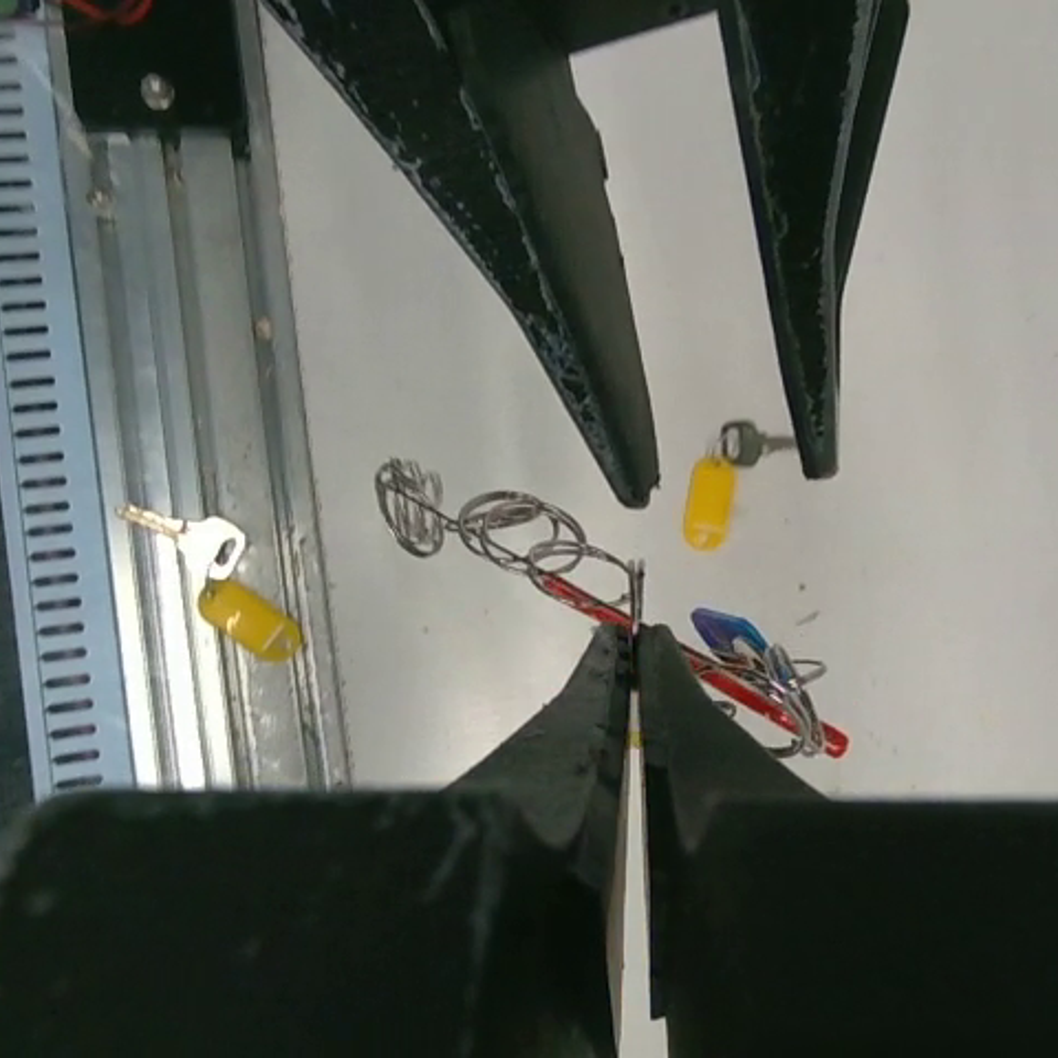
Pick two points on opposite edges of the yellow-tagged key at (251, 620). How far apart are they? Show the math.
Physical size ≈ 4.9 cm
Edges: (205, 586), (295, 653)
Apparent size = √((295 - 205)² + (653 - 586)²) = 112 px
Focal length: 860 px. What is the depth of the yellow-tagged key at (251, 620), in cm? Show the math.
Distance from the camera = focal length · physical size / apparent size = 860 · 4.9 / 112 = 37.6 cm
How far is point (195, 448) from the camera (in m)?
0.385
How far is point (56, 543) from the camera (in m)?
0.369
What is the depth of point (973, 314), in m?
0.483
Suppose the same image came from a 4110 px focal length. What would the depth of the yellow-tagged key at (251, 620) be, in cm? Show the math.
Distance from the camera = focal length · physical size / apparent size = 4110 · 4.9 / 112 = 179.8 cm
